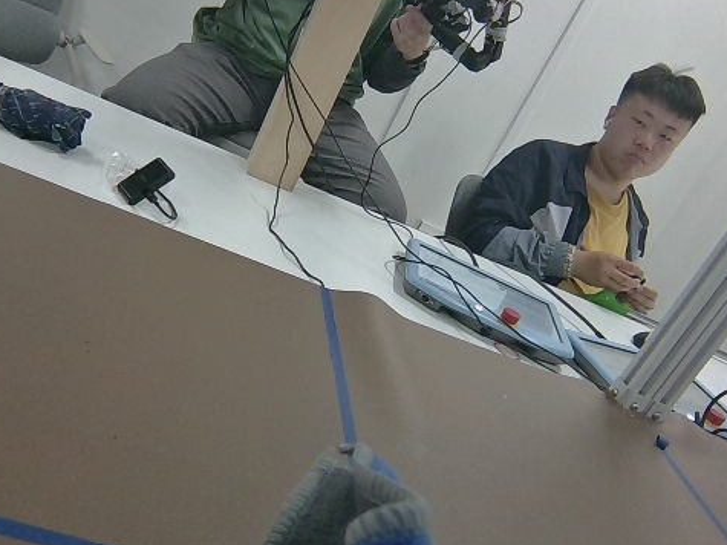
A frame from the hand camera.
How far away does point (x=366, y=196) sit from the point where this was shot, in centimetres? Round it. 153 centimetres
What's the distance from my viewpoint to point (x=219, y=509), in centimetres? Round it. 41 centimetres
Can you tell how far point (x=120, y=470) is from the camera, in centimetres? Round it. 39 centimetres
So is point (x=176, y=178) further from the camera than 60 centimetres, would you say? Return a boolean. True
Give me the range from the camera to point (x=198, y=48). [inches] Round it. 59 inches
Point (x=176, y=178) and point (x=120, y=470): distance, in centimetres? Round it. 78 centimetres
